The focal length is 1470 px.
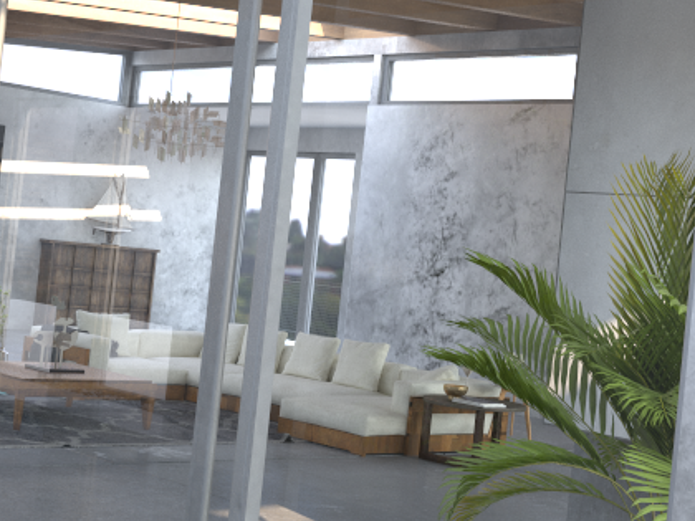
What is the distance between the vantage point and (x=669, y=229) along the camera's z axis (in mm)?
3226

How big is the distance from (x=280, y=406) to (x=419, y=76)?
1.03 metres

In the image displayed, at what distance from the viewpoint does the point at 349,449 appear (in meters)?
3.98

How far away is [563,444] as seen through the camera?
3.41 m

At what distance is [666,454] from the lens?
3188 mm

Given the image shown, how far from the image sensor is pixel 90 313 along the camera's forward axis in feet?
15.9

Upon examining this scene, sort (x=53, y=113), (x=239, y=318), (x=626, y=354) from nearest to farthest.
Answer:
1. (x=626, y=354)
2. (x=239, y=318)
3. (x=53, y=113)

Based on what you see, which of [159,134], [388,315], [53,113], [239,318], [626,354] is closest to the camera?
[626,354]

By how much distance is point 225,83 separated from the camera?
4.39 m

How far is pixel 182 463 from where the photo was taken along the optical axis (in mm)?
4406

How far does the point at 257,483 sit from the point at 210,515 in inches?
8.2

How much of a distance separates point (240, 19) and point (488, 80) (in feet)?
3.23

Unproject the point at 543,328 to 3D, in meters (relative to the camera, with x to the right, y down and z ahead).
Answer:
(0.47, 0.16, 3.48)

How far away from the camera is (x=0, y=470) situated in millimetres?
5211

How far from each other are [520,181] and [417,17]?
61 cm

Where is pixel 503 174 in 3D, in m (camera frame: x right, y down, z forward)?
(0.39, -0.21, 3.62)

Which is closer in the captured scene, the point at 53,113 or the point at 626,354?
the point at 626,354

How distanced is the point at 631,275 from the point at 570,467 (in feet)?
1.56

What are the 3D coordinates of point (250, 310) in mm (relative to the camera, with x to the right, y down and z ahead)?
(-271, 140, 4200)

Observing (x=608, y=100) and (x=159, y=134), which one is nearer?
(x=608, y=100)

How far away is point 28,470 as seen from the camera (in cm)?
507

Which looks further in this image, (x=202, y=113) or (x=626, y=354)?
(x=202, y=113)

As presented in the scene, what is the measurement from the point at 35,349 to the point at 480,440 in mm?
2034
